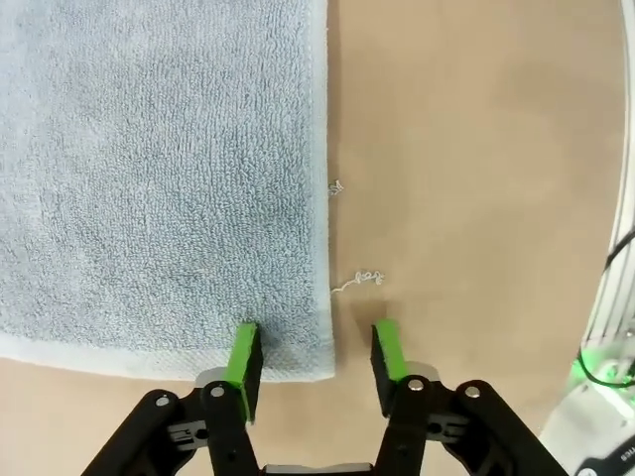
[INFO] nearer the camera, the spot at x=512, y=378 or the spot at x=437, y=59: the spot at x=437, y=59
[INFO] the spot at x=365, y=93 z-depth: 12.4 cm
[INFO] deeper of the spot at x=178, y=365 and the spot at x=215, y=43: the spot at x=178, y=365
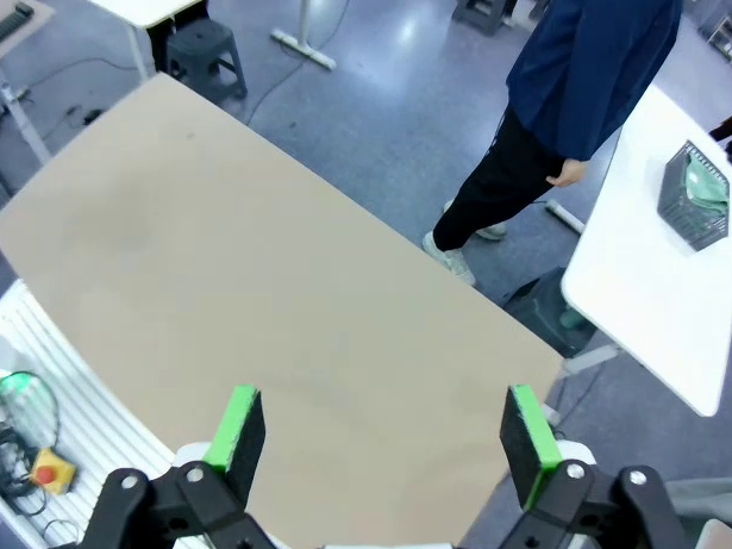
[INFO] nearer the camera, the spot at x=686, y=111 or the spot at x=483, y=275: the spot at x=483, y=275
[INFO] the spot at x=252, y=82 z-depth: 217.9 cm
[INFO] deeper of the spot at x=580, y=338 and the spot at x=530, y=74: the spot at x=580, y=338
